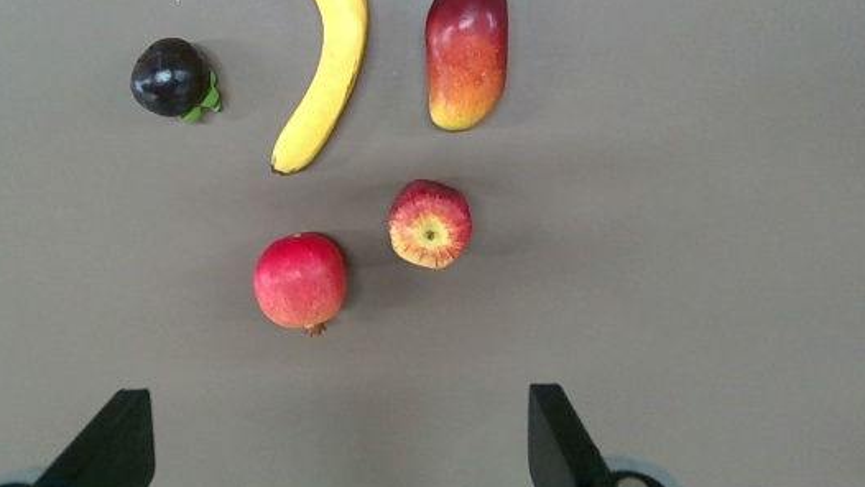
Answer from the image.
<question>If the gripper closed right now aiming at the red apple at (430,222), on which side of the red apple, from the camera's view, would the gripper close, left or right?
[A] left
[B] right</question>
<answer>A</answer>
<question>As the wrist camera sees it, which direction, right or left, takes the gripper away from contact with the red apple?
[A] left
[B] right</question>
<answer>A</answer>
